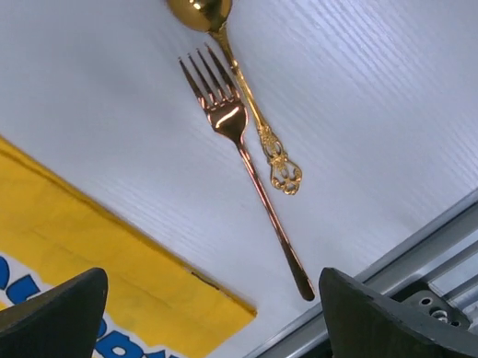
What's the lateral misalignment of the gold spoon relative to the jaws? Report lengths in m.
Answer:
0.005 metres left
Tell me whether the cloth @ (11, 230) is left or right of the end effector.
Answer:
Left
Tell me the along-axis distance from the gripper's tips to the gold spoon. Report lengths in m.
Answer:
Approx. 0.120 metres
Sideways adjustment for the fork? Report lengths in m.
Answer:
0.006 metres right
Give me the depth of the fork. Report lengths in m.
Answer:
Approx. 0.216 metres
